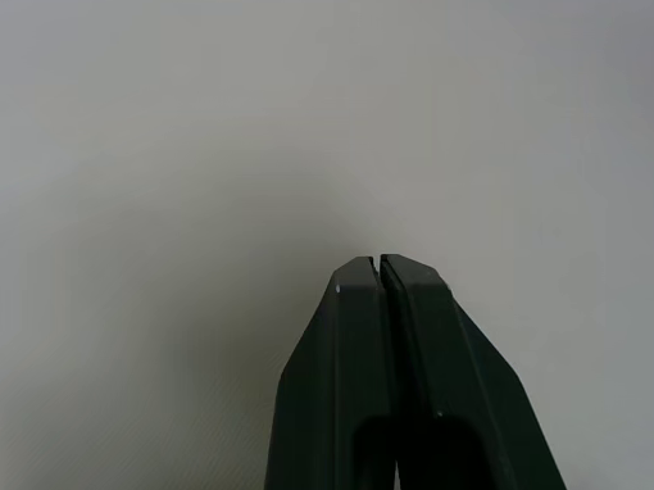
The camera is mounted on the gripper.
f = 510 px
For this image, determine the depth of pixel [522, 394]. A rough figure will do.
Somewhere near 6 cm.

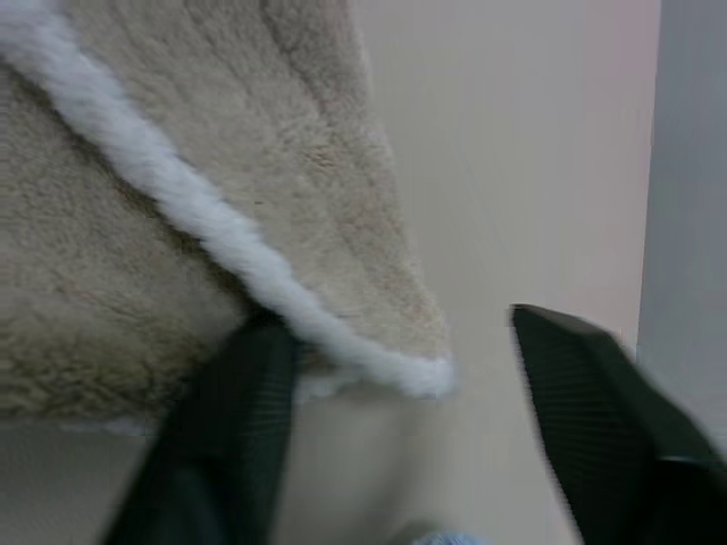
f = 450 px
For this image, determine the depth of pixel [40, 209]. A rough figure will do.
Somewhere near 7 cm.

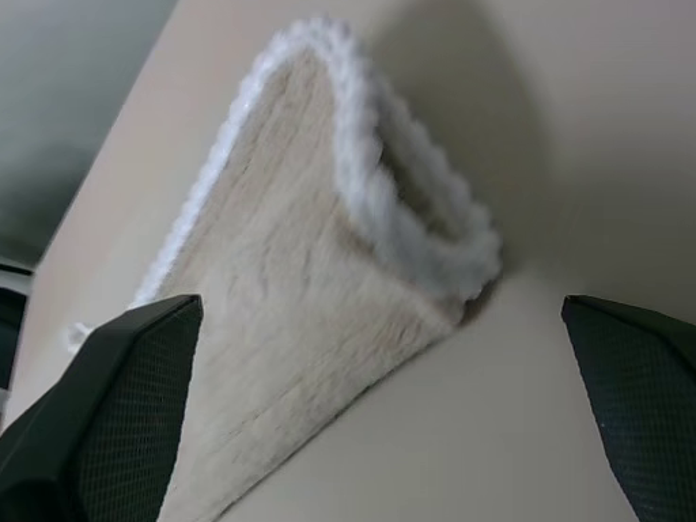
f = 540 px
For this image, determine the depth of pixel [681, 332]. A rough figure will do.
Somewhere near 8 cm.

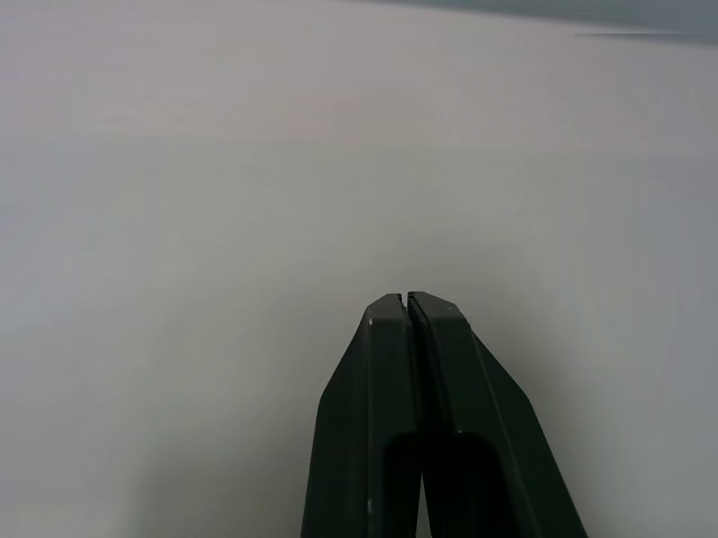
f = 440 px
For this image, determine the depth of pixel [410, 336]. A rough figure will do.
Somewhere near 7 cm.

